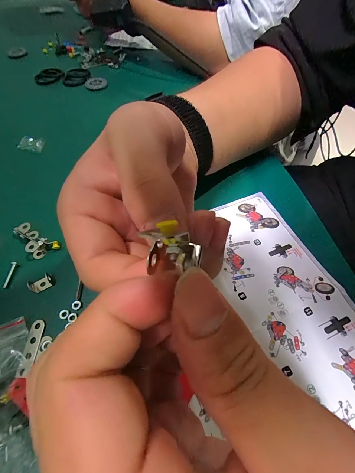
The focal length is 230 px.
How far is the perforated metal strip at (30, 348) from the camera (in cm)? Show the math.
Endpoints: (40, 319), (22, 377)
Physical size ≈ 4.4 cm
Size in pixels = √((40 − 22)² + (377 − 319)²) = 61 px
Distance = focal length × physical size / size in pixels = 230 × 4.4 / 61 = 16.6 cm
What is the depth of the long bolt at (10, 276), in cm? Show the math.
Endpoints: (15, 261), (5, 288)
Physical size ≈ 2.4 cm
Size in pixels = √((15 − 5)² + (288 − 261)²) = 29 px
Distance = focal length × physical size / size in pixels = 230 × 2.4 / 29 = 19.0 cm
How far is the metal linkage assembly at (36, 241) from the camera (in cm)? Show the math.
Endpoints: (19, 225), (59, 250)
Physical size ≈ 4.2 cm
Size in pixels = √((59 − 19)² + (250 − 225)²) = 47 px
Distance = focal length × physical size / size in pixels = 230 × 4.2 / 47 = 20.6 cm
